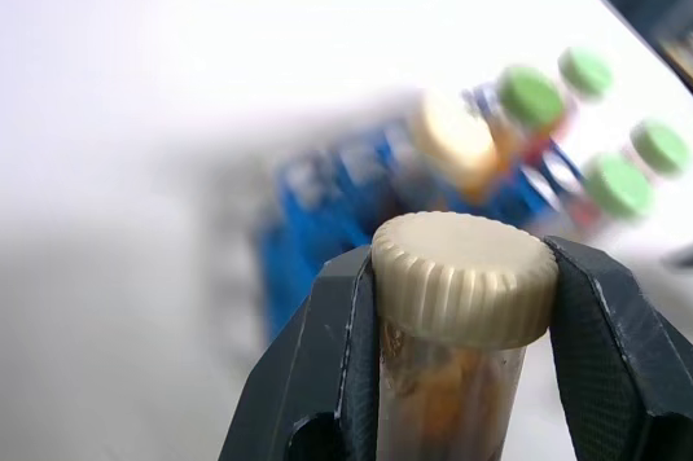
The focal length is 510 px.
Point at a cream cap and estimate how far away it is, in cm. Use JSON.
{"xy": [465, 277], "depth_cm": 7.8}
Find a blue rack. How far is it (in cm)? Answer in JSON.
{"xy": [325, 214], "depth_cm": 24.7}
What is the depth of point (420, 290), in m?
0.080
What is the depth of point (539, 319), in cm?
8.5
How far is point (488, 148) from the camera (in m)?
0.213
